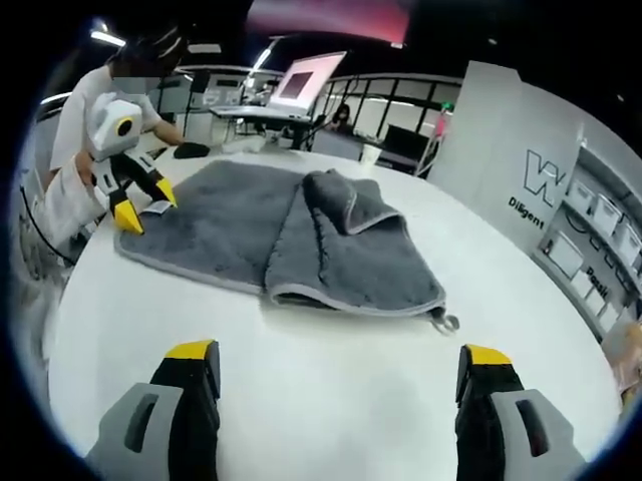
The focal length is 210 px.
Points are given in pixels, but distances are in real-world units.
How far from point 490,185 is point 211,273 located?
2.79 m

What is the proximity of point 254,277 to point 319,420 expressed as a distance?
0.406 feet

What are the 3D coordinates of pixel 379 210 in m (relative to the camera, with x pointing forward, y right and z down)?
(0.256, 0.058, -0.047)

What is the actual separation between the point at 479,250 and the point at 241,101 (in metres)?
6.34

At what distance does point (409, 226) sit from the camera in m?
0.38

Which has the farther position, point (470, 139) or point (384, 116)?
point (384, 116)

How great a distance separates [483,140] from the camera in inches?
73.61

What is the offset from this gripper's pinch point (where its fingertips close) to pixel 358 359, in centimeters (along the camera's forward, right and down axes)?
(1.4, 0.8, 2.6)

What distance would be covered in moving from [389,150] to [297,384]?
292.6cm

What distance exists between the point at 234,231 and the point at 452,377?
261 mm

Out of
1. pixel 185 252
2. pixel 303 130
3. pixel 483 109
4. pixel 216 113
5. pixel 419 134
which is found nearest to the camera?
pixel 185 252

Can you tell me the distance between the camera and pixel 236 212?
247 mm

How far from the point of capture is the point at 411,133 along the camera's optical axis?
9.577 ft

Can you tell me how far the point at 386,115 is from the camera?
377.6 centimetres

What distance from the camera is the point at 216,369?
85 mm

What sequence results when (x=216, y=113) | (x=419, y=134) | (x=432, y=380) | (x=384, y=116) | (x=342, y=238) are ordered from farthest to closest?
(x=384, y=116)
(x=419, y=134)
(x=216, y=113)
(x=342, y=238)
(x=432, y=380)

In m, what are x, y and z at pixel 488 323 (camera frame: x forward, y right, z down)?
(0.209, 0.201, 0.096)

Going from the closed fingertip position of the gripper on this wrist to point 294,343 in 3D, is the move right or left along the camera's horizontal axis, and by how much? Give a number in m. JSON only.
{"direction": "left", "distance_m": 0.039}

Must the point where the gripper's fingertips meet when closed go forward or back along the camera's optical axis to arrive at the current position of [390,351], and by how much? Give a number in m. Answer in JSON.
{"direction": "forward", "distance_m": 0.026}

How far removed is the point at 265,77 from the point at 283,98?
18.998 ft

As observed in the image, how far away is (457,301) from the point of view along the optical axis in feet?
0.76

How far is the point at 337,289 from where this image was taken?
17.0 centimetres

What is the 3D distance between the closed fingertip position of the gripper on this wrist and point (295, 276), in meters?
0.06

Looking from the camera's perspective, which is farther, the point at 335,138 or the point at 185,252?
the point at 335,138

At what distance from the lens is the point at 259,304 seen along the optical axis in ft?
0.52

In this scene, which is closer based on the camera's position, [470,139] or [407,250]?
[407,250]

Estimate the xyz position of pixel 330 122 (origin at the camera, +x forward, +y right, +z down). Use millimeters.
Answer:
(2963, -40, -2020)
